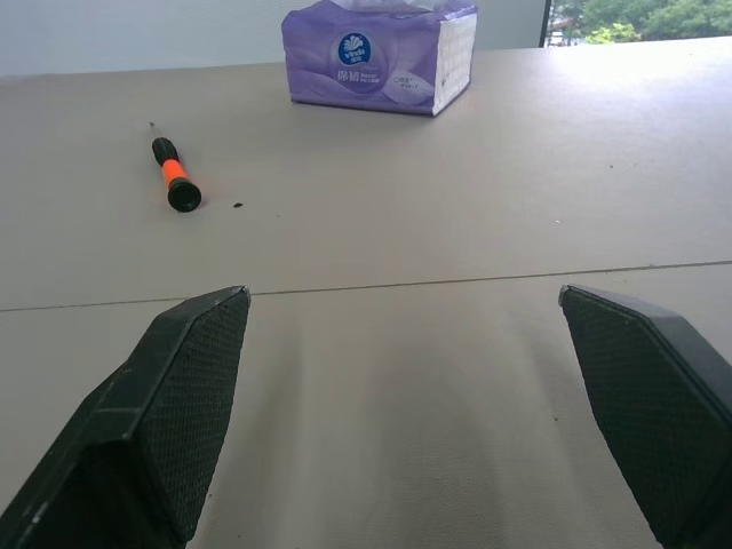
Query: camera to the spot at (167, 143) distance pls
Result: About 0.279m.
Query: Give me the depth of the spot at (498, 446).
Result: 0.110m, roughly.
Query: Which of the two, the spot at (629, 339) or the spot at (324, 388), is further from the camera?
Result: The spot at (324, 388) is farther.
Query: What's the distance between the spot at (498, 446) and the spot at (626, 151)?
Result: Best guess: 0.221m.
